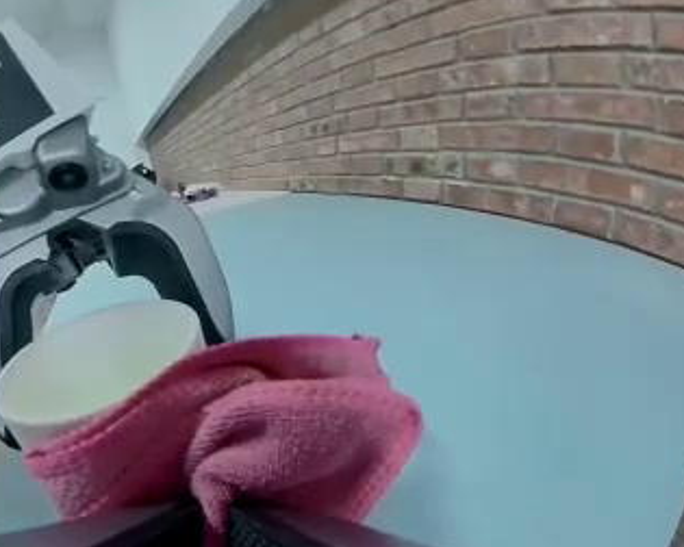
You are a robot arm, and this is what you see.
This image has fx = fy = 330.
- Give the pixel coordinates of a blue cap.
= no blue cap in this image
